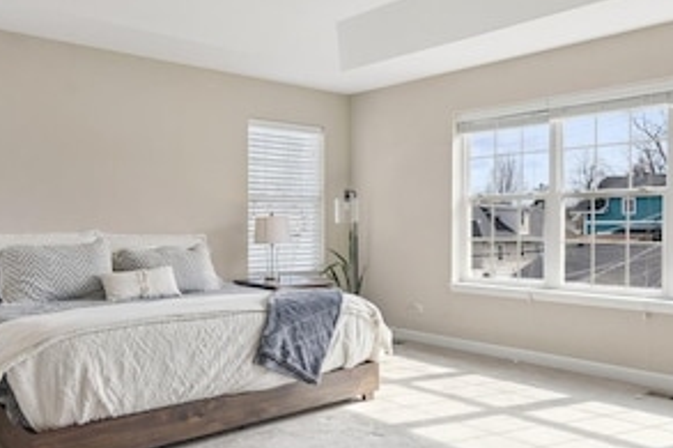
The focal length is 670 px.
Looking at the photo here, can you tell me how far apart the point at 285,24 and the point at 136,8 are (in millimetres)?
1180

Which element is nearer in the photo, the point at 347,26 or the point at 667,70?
the point at 667,70

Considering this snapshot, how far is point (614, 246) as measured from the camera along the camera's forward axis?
5.05 metres

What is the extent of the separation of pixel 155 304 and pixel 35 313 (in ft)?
2.29

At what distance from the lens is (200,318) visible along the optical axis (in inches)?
143

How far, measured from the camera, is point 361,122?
7.04 metres

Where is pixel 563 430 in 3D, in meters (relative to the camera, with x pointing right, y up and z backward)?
(1.30, -1.18, -3.71)

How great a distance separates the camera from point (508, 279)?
19.1 feet

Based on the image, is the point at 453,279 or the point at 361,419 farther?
the point at 453,279

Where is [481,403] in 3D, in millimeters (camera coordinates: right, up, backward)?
(953, -1168, -4284)

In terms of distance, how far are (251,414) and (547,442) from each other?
1.65m

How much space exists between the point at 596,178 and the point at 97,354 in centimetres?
388

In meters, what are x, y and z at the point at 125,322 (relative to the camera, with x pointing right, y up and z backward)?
(-1.05, -0.49, -3.38)

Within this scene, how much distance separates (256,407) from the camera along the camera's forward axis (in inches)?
151

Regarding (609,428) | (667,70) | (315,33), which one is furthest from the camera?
(315,33)

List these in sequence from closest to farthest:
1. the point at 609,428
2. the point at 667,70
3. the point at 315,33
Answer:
the point at 609,428 < the point at 667,70 < the point at 315,33

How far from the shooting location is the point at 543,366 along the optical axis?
5305 millimetres

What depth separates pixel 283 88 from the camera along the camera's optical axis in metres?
6.64

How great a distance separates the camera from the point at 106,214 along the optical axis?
5.52 metres

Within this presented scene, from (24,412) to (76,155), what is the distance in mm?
2714

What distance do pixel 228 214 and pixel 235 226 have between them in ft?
0.42

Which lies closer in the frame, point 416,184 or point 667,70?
point 667,70

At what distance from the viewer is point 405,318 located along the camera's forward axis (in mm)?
6606
